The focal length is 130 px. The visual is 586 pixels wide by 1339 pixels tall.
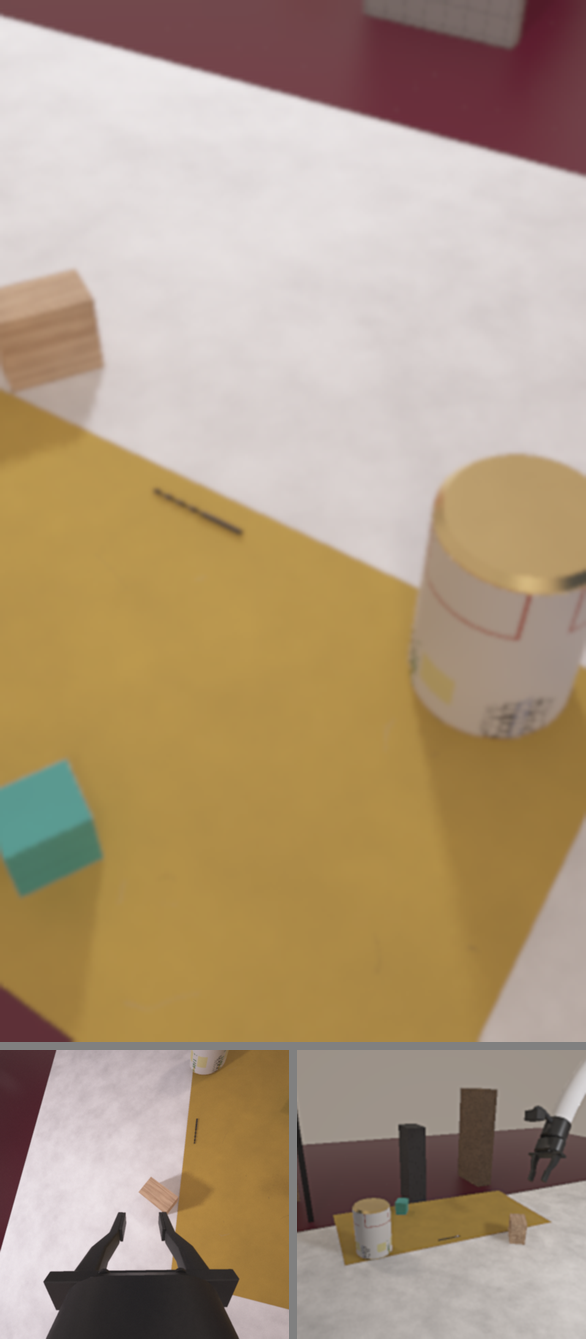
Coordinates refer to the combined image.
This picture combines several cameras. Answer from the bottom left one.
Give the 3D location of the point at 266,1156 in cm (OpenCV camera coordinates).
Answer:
(21.8, -6.8, 23.9)

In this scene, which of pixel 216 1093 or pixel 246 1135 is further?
pixel 216 1093

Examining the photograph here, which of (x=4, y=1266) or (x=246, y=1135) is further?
(x=4, y=1266)

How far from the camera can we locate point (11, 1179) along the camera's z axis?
124.4 centimetres

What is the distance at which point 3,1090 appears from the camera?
1548mm

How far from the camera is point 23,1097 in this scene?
56.70 inches

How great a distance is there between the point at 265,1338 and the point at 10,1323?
1.576 ft

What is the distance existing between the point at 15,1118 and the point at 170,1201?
201.1cm

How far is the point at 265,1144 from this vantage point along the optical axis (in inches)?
9.56

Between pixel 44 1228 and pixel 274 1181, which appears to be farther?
pixel 44 1228

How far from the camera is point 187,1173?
264 mm

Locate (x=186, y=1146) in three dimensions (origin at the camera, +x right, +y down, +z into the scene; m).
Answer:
(0.087, -0.099, 0.274)

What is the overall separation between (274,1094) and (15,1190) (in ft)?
5.62

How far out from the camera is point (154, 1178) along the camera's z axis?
0.913 feet

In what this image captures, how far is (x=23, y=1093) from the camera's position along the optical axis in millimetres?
1454

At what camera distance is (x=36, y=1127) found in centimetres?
38.7

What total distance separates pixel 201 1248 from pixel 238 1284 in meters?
0.07
